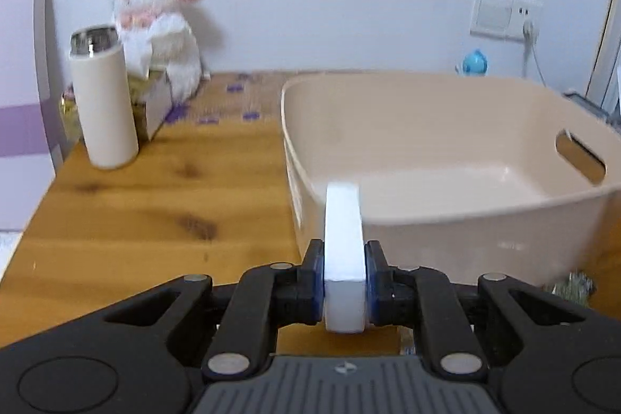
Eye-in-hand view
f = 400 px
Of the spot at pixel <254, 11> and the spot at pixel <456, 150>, the spot at pixel <456, 150> is lower.
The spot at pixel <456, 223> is 11cm above the table.
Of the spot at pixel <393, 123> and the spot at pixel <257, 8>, the spot at pixel <257, 8> is higher.
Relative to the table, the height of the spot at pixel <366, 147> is 4cm.
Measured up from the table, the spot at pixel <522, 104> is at 9cm.
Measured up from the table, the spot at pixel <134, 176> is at 0cm.
